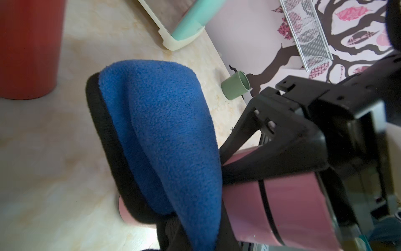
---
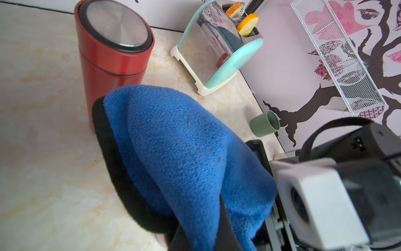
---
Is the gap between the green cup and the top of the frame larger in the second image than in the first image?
Yes.
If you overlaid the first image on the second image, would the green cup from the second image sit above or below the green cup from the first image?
Below.
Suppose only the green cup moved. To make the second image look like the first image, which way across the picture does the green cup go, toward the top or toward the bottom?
Toward the top.
